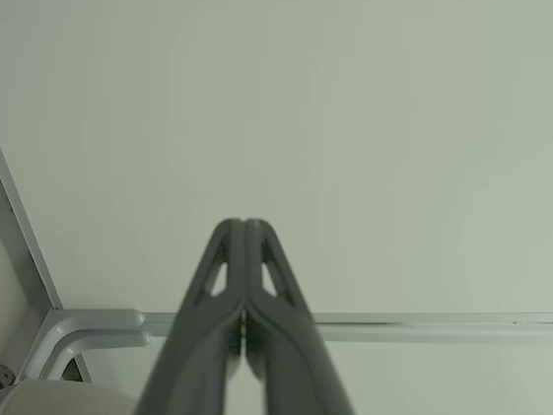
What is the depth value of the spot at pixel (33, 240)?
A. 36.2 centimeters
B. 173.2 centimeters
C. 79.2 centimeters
C.
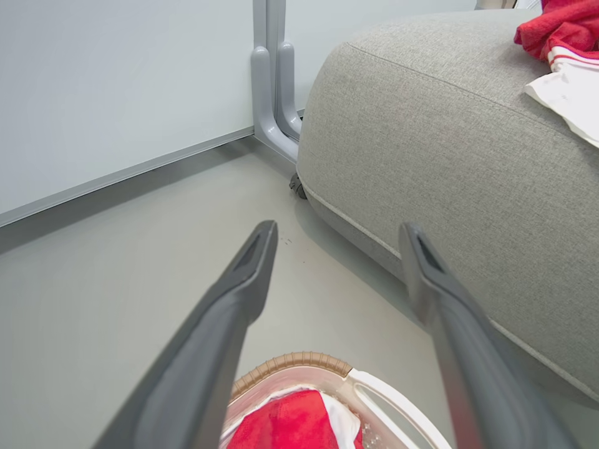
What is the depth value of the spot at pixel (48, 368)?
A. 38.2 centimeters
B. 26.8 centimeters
A.
